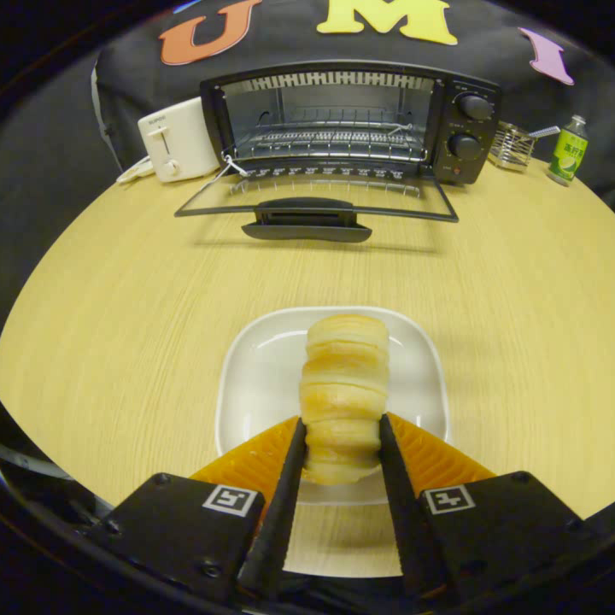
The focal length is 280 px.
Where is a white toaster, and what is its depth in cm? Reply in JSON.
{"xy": [178, 139], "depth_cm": 25.1}
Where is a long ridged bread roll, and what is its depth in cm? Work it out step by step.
Location: (344, 384)
Opposite edges: (298, 400), (386, 400)
Size in pixels = 386 - 298 = 88 px
True size: about 4.3 cm
Distance from the camera = focal length * true size / size in pixels = 280 * 4.3 / 88 = 13.7 cm
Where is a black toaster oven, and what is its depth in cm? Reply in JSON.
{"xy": [350, 120], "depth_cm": 36.5}
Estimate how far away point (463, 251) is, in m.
0.238
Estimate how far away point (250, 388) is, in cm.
16.6
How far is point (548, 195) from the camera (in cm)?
32.9
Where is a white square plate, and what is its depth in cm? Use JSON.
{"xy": [255, 375], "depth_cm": 17.1}
